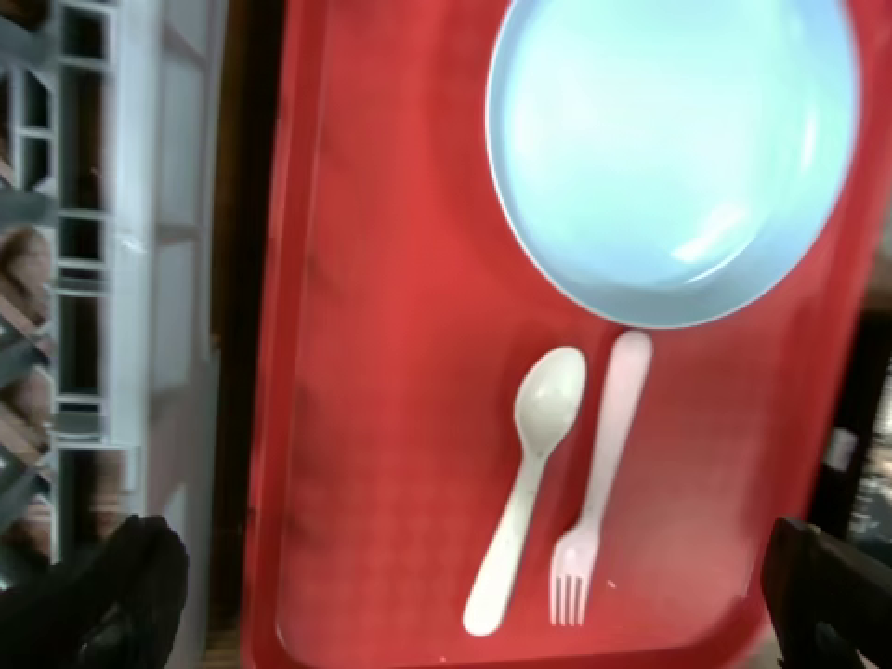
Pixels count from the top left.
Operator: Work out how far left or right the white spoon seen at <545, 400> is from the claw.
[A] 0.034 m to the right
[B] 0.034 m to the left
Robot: A
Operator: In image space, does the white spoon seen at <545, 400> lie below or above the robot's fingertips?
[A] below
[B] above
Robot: B
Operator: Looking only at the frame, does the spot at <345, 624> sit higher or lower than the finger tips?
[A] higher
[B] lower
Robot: B
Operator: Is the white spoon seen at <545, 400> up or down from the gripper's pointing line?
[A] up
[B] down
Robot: B
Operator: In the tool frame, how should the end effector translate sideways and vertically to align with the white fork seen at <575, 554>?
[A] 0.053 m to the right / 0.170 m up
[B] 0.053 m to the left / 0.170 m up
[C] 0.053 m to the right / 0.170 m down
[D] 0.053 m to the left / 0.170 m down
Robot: C
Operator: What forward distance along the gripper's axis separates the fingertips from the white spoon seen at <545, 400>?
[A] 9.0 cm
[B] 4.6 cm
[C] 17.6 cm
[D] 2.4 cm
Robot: C
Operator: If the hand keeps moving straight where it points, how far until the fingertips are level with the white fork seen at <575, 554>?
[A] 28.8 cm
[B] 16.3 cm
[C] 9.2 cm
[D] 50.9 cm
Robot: B
